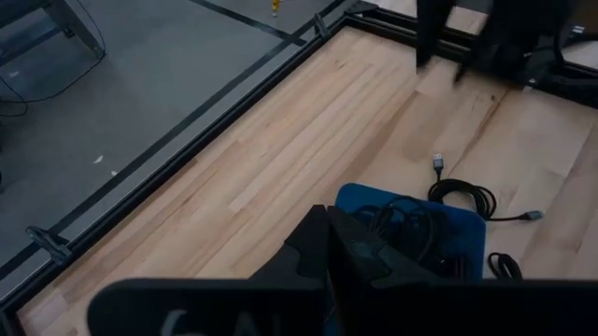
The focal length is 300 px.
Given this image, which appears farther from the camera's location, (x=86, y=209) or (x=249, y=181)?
(x=86, y=209)

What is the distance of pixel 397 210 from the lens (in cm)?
42.4

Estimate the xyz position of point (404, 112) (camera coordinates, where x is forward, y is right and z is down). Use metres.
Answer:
(0.574, 0.196, -0.111)

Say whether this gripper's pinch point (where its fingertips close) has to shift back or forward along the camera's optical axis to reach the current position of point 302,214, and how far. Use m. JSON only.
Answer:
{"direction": "forward", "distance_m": 0.375}

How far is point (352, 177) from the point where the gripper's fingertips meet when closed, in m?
0.406

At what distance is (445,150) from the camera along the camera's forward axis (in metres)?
0.515

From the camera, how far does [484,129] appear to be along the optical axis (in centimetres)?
53.0

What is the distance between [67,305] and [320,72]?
61.4 cm

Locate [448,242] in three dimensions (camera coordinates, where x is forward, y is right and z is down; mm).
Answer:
(398, 194, 94)

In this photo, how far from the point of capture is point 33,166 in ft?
5.756

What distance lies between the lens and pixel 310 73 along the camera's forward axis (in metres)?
0.669

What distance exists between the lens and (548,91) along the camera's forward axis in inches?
21.89

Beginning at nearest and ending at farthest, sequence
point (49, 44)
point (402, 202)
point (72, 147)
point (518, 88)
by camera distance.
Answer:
point (402, 202) → point (518, 88) → point (72, 147) → point (49, 44)

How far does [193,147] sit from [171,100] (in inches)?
61.19

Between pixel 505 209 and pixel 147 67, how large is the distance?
234.2 centimetres

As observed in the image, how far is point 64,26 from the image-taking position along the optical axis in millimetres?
2185

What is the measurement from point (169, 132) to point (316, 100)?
55.80 inches

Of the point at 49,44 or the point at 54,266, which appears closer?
the point at 54,266

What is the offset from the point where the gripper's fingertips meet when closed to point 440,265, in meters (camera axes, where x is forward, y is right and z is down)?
(0.271, 0.166, 0.101)

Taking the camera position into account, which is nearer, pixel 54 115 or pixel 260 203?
pixel 260 203

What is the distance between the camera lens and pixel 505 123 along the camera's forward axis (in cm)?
53.2

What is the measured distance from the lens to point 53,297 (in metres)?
0.458

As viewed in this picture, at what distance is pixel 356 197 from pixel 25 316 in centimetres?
52.1

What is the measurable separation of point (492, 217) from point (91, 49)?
9.229 ft

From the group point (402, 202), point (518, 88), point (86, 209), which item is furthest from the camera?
point (86, 209)

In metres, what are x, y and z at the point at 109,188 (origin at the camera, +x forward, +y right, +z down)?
(1.609, -1.026, 0.092)

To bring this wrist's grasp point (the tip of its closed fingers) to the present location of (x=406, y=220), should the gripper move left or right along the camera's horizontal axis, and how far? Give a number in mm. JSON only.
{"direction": "right", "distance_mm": 133}
